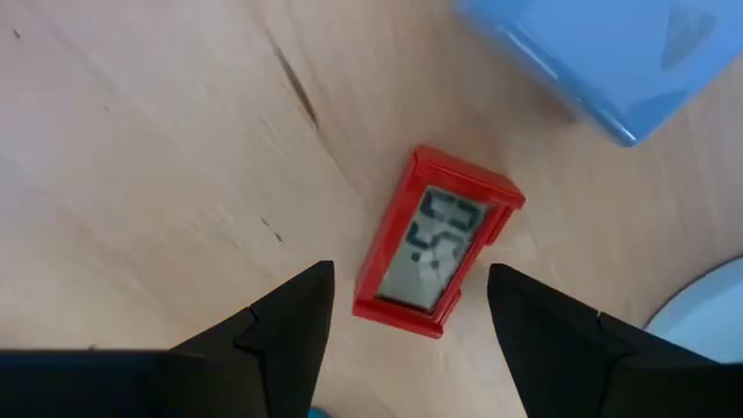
[INFO] the red clock near column 438, row 243 height off gripper centerline, wrist view: 3 mm up.
[INFO] TCP to the red clock near column 438, row 243 along tool axis: 18 mm.
[INFO] Camera frame vertical offset sign from the gripper axis for the blue block near column 592, row 52: Up.
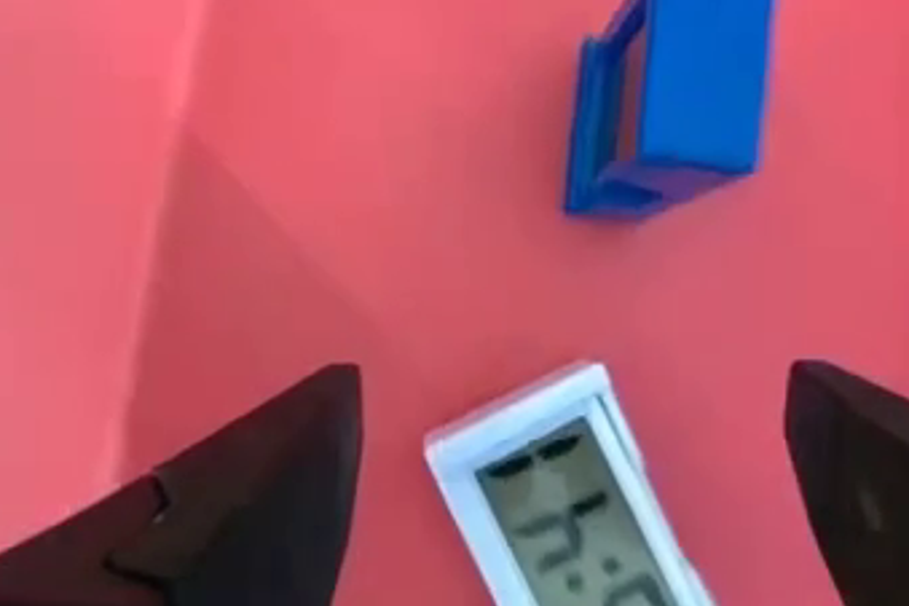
[INFO] the grey display near column 588, row 556 height off gripper centerline, wrist view: 47 mm down.
[INFO] TCP to the grey display near column 588, row 556 along tool axis: 28 mm.
